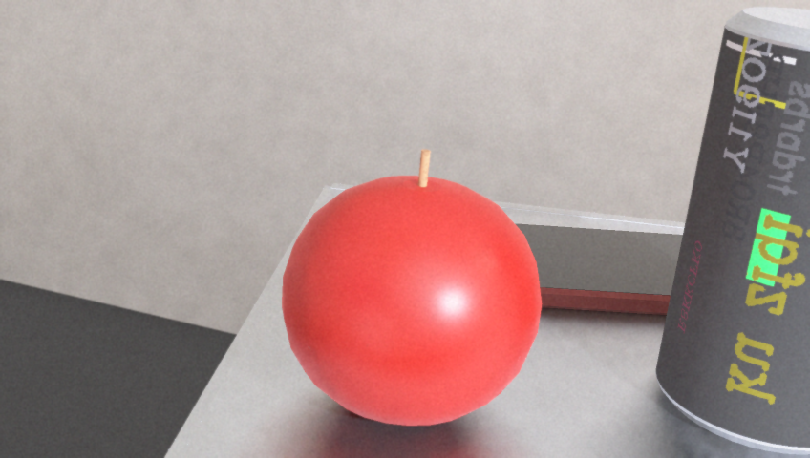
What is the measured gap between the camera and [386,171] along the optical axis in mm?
2788

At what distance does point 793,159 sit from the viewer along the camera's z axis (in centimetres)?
25.4

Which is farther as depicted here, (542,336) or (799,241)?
(542,336)

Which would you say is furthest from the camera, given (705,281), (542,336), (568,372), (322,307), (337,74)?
(337,74)

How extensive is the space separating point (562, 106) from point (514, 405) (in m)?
2.34

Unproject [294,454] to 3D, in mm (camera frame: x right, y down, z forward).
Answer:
(-30, 62, 261)

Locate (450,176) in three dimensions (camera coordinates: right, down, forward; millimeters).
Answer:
(129, -148, 2732)

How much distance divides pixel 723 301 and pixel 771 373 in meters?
0.02

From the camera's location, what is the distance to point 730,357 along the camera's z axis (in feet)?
0.91

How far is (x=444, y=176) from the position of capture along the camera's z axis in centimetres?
273.8

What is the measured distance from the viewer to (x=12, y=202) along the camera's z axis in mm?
3246

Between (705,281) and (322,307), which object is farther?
(705,281)

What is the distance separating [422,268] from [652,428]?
98 mm

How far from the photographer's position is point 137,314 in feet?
10.50

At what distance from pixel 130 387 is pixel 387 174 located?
964mm

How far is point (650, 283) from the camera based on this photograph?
37.6cm

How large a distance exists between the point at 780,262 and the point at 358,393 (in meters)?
0.12

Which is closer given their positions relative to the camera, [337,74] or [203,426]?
[203,426]

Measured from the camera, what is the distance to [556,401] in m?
0.30

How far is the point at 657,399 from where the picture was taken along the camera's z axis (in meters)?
0.31

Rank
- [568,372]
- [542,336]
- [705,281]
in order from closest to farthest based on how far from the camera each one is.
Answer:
[705,281]
[568,372]
[542,336]

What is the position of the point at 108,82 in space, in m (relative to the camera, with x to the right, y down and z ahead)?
(-0.922, -0.456, 2.983)

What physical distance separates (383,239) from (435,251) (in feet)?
0.04
